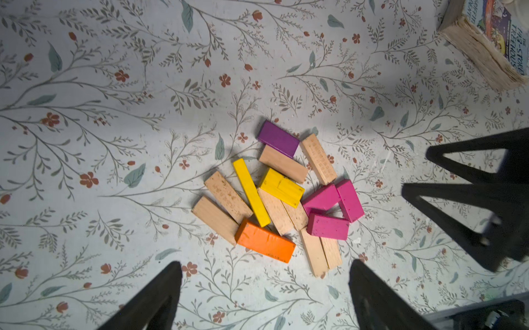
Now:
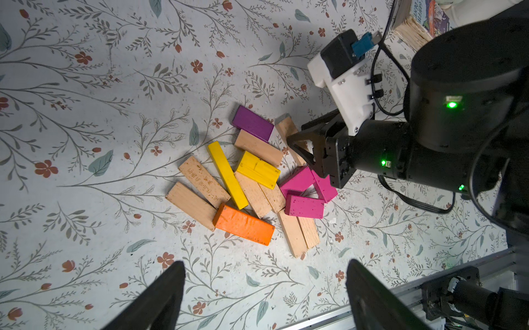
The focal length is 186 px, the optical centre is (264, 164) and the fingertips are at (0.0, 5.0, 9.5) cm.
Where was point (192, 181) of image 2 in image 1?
[217, 196]
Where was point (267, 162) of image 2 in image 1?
[291, 180]
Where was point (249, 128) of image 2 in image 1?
[274, 143]
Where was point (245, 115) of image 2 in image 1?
[270, 130]
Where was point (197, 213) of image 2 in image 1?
[220, 227]
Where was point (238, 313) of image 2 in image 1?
[255, 326]
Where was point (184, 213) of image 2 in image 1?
[207, 226]
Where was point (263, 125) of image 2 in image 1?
[288, 140]
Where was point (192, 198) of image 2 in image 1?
[216, 213]
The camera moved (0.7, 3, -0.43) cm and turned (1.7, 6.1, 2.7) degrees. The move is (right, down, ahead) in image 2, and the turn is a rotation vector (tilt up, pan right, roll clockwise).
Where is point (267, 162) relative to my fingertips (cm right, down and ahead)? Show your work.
In image 1: (291, 180)
Lens distortion: small, but non-square pixels can throw off triangulation
Estimated depth ~ 28.2 cm
Right of the camera = (x - centre x) * depth / focal length = (267 - 264) * 28.2 / 186 = 0.5 cm
Down from the camera = (y - centre y) * depth / focal length = (162 - 164) * 28.2 / 186 = -0.3 cm
From the fingertips = (right, down, depth) - fingertips = (0.5, -0.3, 28.2) - (0.0, 5.0, 9.5) = (0.5, -5.3, 18.7) cm
Would closing now pinch that exact spot? no
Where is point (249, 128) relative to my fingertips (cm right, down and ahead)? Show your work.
In image 1: (274, 143)
Lens distortion: small
Corrected for the turn = (274, 143) rotated by (-1.7, -6.1, -2.7) degrees = (253, 149)
Shift in y = 149 - 128 = 21 px
Pixels from centre = 149 - 164 = -15 px
Depth = (focal length * move down - pixels from centre * move ahead) / shift = (186 * 3 - (-15) * (-0.43)) / 21 = (558 - 6.45) / 21 = 551.55 / 21 = 26.3 cm
Right of the camera ~ -2.1 cm
Down from the camera ~ -4.8 cm
From the fingertips = (right, down, depth) - fingertips = (-2.1, -4.8, 26.3) - (0.0, 5.0, 9.5) = (-2.1, -9.8, 16.8) cm
Would closing now pinch that exact spot? no
